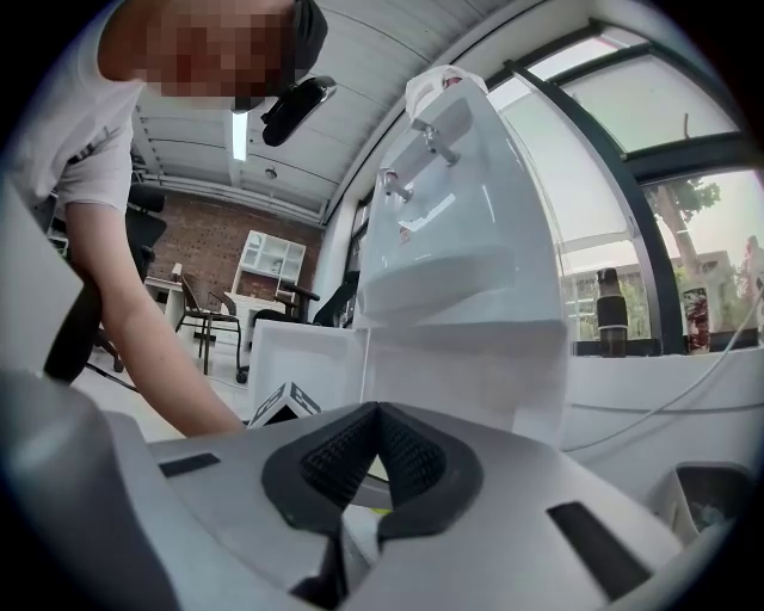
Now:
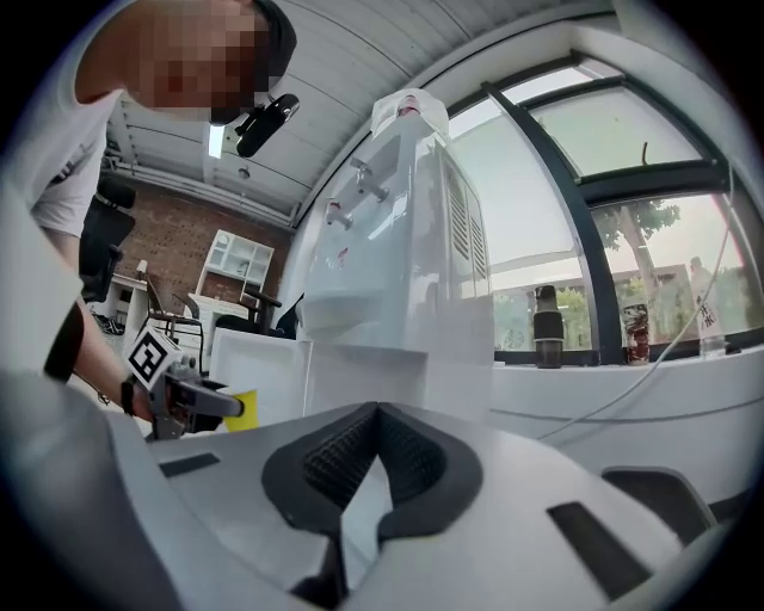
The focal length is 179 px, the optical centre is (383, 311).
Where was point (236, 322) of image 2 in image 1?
[275, 317]
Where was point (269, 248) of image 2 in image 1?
[301, 246]
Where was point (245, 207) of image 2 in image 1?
[274, 207]
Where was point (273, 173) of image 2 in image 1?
[300, 172]
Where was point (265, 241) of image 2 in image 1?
[297, 239]
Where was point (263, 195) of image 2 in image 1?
[291, 194]
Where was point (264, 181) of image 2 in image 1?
[291, 181]
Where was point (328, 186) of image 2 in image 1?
[356, 180]
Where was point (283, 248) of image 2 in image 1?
[315, 245]
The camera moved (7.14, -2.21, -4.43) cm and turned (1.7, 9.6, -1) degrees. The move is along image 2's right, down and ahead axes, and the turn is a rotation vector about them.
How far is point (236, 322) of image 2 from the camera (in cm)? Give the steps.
Same point in image 1: (275, 317)
Lens distortion: too large to triangulate
Depth by eye ≈ 91.6 cm
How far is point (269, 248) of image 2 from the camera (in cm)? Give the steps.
Same point in image 1: (301, 246)
Lens distortion: too large to triangulate
Depth by eye ≈ 279.7 cm
